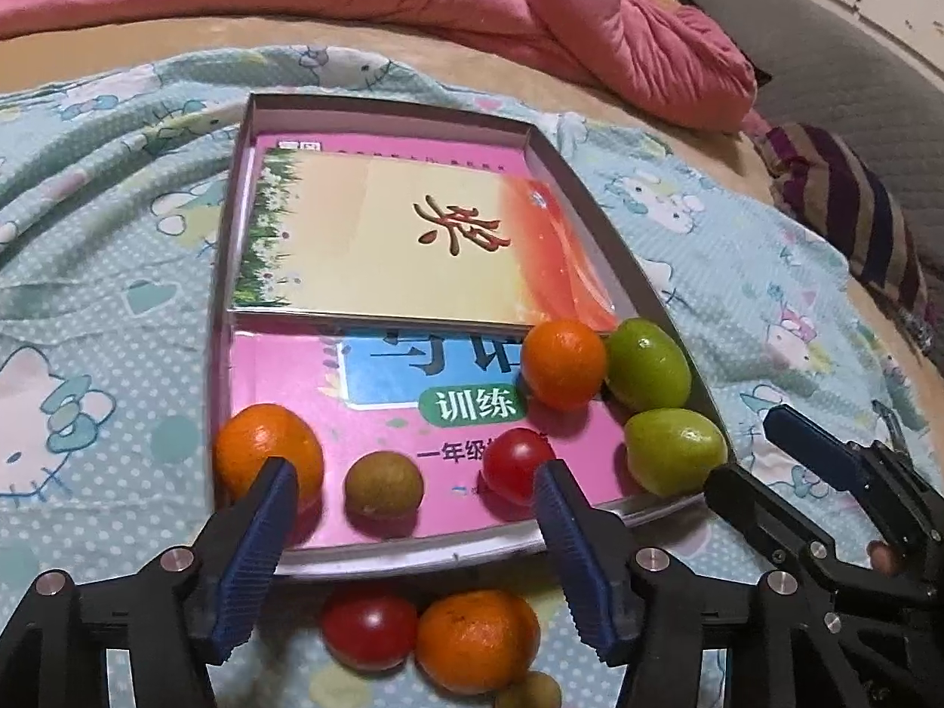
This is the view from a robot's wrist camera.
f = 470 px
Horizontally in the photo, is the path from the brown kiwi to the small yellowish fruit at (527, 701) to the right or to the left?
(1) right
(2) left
1
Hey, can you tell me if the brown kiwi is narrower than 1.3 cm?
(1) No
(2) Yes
1
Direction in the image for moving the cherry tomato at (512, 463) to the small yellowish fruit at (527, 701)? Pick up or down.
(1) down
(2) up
1
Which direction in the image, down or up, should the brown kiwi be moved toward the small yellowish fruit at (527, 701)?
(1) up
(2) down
2
